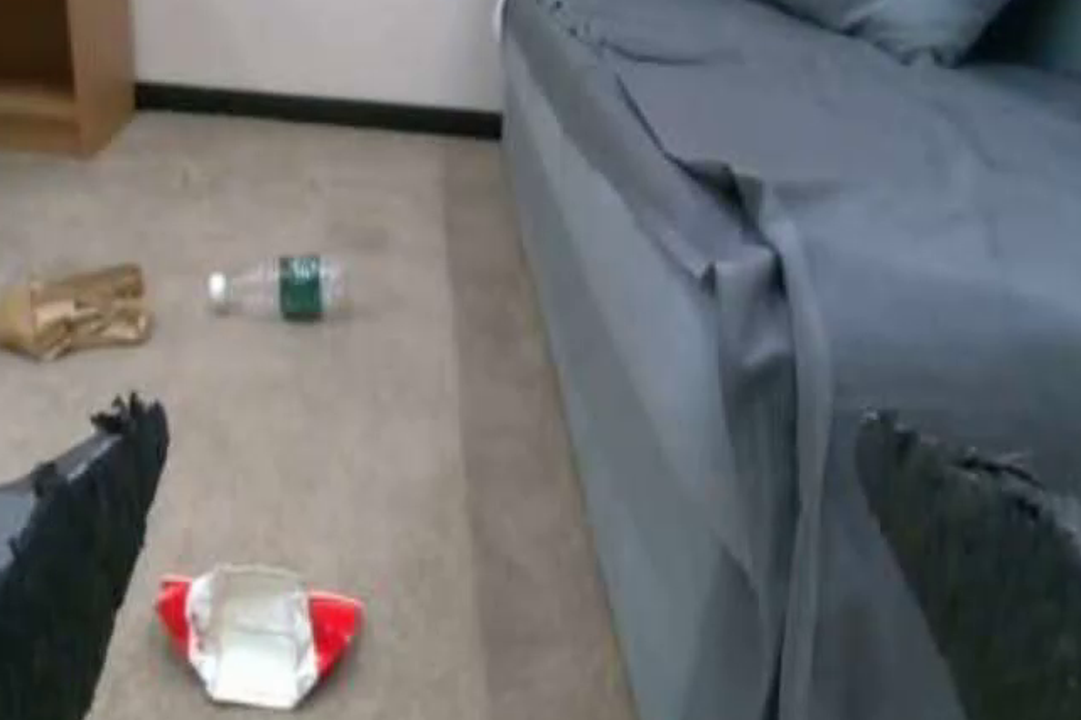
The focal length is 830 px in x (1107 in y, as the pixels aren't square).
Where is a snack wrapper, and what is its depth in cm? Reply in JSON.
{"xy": [258, 638], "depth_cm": 61.4}
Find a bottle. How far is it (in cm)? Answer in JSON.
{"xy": [297, 287], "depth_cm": 107.5}
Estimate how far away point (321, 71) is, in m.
1.799
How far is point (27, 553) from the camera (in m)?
0.073
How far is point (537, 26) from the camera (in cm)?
110.7
